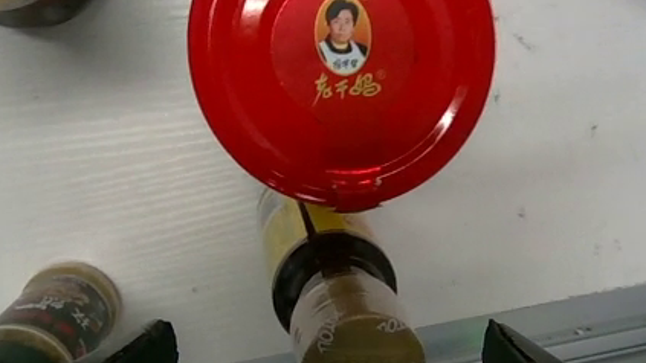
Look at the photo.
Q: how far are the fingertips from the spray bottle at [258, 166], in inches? I'd need a view that shows the spray bottle, and this one doesn't.
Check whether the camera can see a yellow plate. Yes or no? No.
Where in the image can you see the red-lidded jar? [341, 49]
